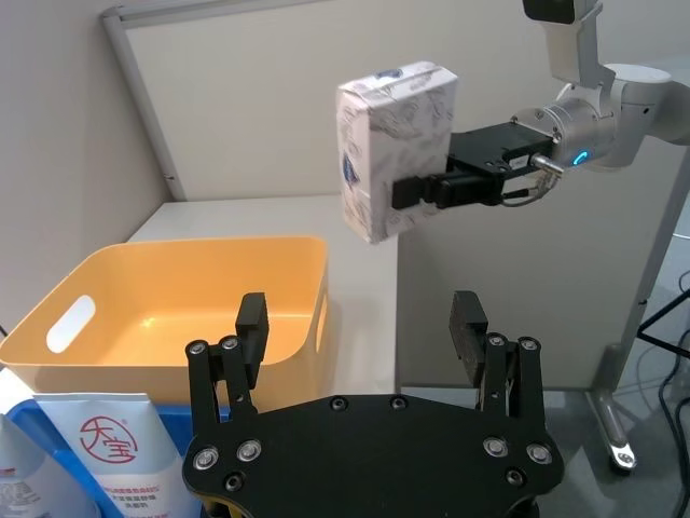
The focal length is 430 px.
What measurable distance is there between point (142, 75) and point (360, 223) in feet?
2.31

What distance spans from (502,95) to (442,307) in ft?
1.83

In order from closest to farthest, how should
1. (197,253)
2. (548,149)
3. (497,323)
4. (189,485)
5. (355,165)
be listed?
1. (189,485)
2. (355,165)
3. (548,149)
4. (197,253)
5. (497,323)

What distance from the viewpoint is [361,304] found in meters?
0.61

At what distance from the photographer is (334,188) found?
936 mm

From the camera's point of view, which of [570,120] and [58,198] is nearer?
[570,120]

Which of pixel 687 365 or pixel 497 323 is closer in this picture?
pixel 497 323

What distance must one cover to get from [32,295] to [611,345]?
139.1 cm

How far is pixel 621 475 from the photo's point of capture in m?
1.26

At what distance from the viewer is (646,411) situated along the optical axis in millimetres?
1471

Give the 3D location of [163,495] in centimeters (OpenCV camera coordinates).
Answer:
(-12.3, 16.0, 28.6)

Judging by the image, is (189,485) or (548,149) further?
(548,149)

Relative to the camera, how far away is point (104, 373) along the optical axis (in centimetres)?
35.4

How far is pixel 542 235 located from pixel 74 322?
0.95m

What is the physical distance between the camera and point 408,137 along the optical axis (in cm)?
25.3

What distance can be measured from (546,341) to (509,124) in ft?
3.45

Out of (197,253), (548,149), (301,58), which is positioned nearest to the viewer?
(548,149)

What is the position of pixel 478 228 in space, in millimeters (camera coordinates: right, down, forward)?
(312, -74, 989)

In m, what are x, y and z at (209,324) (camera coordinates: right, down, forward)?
(-0.170, 0.081, 0.535)

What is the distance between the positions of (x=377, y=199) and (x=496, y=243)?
815mm

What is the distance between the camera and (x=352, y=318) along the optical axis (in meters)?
0.59

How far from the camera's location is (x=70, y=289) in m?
0.44

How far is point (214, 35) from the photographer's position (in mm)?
750
